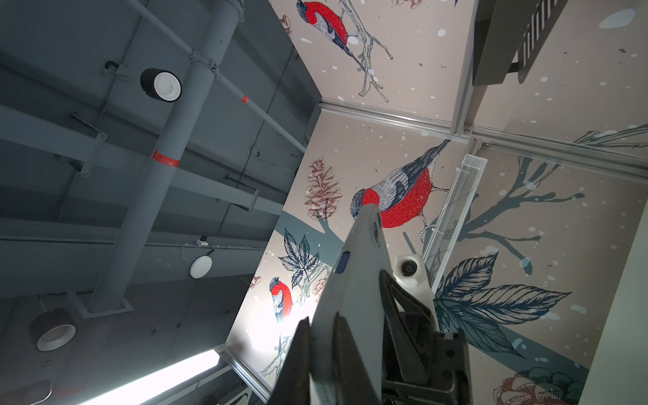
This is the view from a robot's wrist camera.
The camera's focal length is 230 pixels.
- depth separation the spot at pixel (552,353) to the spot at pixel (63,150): 2.6 feet
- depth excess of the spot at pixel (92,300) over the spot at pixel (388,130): 2.3 feet
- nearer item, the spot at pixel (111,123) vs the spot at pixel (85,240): the spot at pixel (85,240)
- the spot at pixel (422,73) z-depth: 2.0 feet
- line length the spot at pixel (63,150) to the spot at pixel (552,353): 7.7 feet
